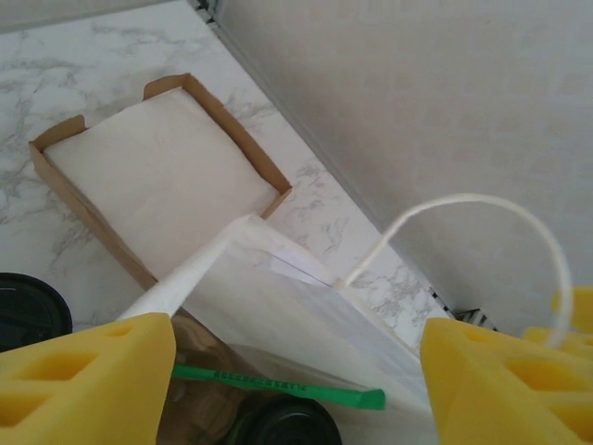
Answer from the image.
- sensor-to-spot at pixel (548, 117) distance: 42 cm
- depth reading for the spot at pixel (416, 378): 22 cm
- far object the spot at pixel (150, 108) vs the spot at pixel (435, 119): the spot at pixel (435, 119)
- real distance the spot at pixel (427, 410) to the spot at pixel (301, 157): 41 cm
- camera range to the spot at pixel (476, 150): 50 cm
